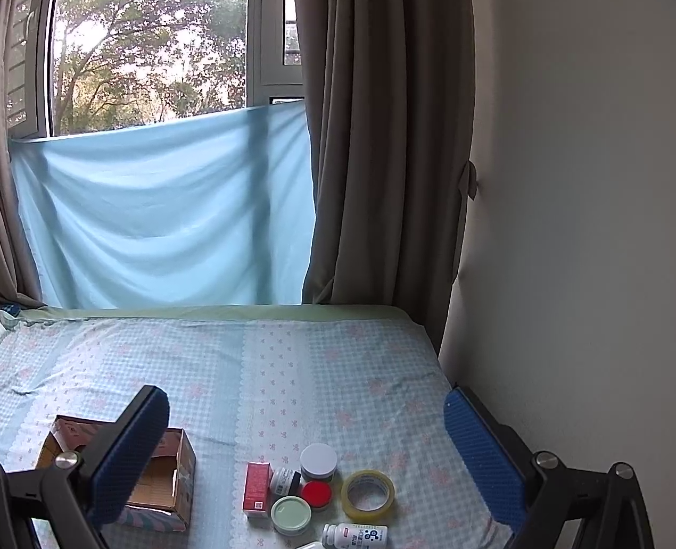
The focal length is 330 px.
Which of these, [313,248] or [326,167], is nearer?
[326,167]

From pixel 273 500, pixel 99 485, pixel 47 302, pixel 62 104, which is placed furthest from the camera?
pixel 47 302

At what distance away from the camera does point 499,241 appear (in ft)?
2.669

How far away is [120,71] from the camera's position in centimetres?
81.8

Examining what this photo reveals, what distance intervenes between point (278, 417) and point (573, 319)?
26.41 inches

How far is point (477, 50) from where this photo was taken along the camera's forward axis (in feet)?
2.481

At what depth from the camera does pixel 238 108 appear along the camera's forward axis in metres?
0.982

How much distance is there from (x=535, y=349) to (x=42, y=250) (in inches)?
71.90

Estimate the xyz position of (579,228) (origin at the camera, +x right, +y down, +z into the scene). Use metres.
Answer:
(0.495, -0.102, 0.525)

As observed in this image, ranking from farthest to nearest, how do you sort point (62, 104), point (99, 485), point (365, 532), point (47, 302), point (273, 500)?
point (47, 302) → point (62, 104) → point (273, 500) → point (365, 532) → point (99, 485)

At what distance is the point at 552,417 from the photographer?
1.837ft

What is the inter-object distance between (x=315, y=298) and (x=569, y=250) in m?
0.805

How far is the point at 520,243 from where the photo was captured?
725 millimetres

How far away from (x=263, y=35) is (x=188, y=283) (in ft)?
3.184

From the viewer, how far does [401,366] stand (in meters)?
0.827

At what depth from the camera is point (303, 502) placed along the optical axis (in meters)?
0.459

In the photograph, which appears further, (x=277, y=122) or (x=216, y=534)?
(x=277, y=122)

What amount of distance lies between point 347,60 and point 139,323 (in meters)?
0.985

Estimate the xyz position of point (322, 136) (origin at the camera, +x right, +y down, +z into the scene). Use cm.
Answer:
(-3.6, -38.2, 84.8)

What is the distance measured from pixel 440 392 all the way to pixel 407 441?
7.27 inches

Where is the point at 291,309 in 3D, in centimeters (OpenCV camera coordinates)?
(-14.5, 11.0, 101.8)

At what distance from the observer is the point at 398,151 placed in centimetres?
87.4
